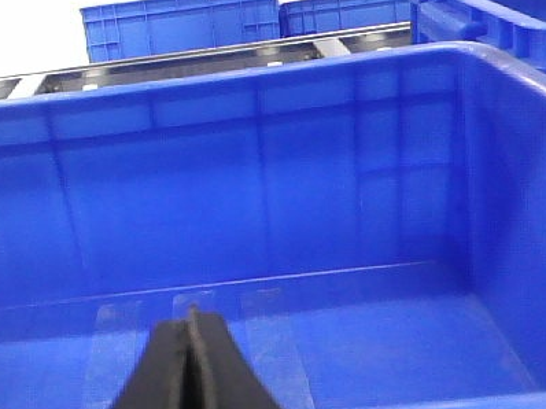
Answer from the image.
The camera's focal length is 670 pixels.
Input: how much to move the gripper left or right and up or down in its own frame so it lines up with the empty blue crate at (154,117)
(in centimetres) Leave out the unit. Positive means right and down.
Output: -2.0, 4.6
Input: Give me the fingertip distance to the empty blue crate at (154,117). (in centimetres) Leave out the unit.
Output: 34.3
